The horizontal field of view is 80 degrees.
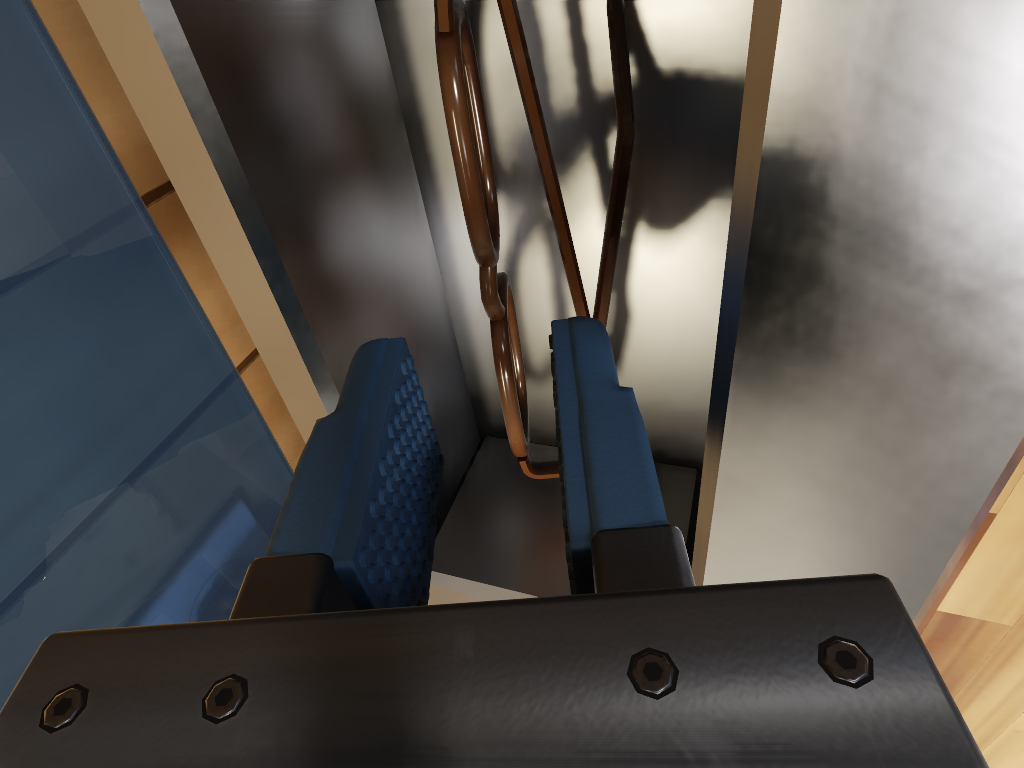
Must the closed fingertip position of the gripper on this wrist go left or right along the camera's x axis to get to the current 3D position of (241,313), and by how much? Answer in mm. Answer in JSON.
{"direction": "left", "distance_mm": 54}

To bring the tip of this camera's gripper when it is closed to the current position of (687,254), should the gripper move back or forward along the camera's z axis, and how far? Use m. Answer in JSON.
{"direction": "forward", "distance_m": 0.029}

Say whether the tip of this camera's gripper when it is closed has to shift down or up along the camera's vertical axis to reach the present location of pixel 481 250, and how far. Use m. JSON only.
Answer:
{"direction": "up", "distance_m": 0.032}

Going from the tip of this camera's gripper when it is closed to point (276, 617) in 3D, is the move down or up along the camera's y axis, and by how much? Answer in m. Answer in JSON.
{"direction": "down", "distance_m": 0.024}

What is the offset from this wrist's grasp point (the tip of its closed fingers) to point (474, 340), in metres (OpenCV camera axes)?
(-0.008, -0.018, 0.074)

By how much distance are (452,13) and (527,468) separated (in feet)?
0.400

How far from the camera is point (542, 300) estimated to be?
18.5 centimetres

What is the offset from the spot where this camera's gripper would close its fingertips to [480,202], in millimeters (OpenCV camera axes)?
(-2, -40, -6)

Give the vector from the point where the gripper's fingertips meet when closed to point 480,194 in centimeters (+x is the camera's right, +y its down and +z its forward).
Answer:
(-0.2, -4.2, -0.7)

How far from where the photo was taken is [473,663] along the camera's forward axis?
61 millimetres

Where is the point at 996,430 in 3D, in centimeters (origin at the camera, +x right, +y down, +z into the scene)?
(7.3, 0.7, 9.2)

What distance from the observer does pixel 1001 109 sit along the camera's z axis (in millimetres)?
66

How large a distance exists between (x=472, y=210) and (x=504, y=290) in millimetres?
38

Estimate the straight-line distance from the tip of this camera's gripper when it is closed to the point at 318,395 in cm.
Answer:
4.3

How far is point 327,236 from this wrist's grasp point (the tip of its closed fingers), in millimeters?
51

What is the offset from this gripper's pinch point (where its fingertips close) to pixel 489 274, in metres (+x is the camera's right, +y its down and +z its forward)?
(-0.001, -0.029, 0.013)

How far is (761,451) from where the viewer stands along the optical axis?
0.110 meters

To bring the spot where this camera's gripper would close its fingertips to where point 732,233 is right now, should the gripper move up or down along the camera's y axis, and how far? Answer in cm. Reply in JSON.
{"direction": "up", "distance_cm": 2.5}

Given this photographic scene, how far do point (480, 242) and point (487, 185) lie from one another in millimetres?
33

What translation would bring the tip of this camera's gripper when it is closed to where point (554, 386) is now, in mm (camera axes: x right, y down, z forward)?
(12, -3, -22)
